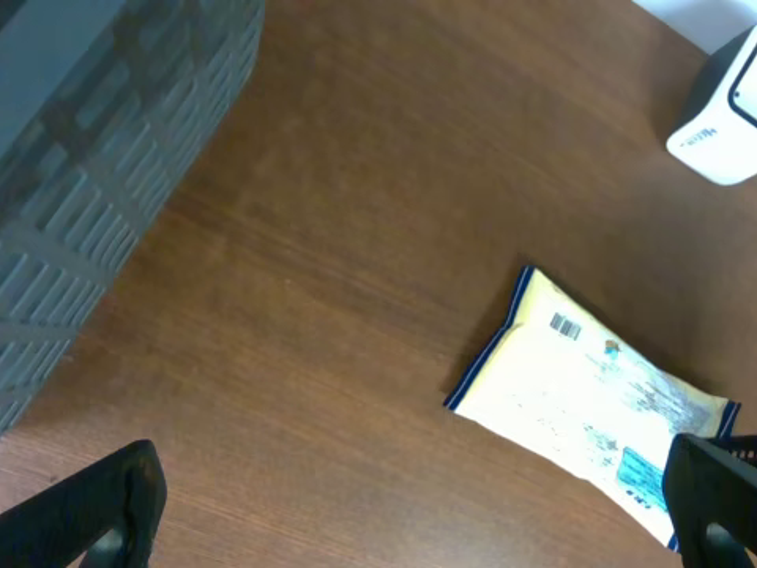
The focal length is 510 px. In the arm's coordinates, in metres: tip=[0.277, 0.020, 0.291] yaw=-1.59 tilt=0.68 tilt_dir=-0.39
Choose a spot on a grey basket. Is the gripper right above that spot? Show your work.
Grey basket: pixel (14, 251)
Going straight down, the gripper lands at: (302, 397)
Gap right in the image ≈ -0.113 m
Gap up in the image ≈ 0.058 m
Image right, in the arm's axes = (cos(yaw), sin(yaw)) = (cos(-1.59), sin(-1.59)) = (-0.019, -1.000)
Image up, in the arm's axes = (-sin(yaw), cos(yaw)) = (1.000, -0.019)
Move = gap right · image right + gap up · image up = -0.113 · (-0.019, -1.000) + 0.058 · (1.000, -0.019) = (0.060, 0.112) m
New position = tip + move = (0.277, 0.020) + (0.060, 0.112) = (0.337, 0.132) m
Length of the move = √(0.060² + 0.112²) = 0.127 m
Lined up (within 0.02 m)? 0.127 ≥ 0.02, so no
